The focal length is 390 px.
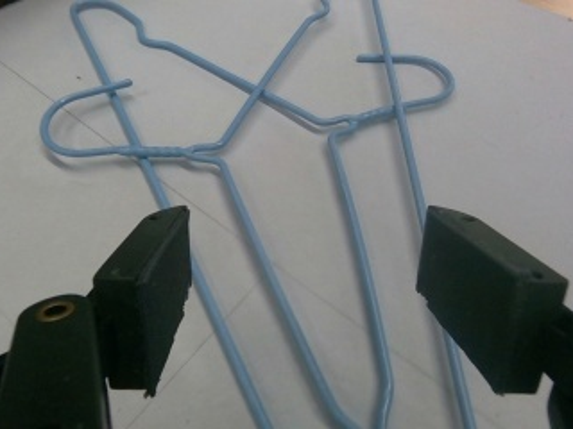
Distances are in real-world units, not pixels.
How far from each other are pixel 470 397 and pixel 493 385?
0.091 meters

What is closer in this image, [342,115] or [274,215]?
[274,215]

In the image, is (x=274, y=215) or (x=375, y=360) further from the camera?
(x=274, y=215)

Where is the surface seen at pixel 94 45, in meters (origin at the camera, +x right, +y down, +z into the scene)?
(-0.132, -0.116, 0.260)

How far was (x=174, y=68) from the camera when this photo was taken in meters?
0.250

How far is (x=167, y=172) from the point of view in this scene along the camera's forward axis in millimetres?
205

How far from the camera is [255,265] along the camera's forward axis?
0.586ft

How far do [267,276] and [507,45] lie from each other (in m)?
0.241

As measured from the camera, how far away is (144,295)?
0.067 meters

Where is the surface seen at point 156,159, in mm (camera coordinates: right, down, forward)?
(-71, -30, 209)

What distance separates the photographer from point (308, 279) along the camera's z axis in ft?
0.577

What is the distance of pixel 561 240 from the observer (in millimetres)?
193

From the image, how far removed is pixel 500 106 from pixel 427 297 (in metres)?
0.191

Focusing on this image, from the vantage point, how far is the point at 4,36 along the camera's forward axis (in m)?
0.261

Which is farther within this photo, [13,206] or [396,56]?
[396,56]

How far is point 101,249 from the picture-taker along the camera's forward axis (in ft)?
0.587

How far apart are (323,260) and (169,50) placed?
182 mm
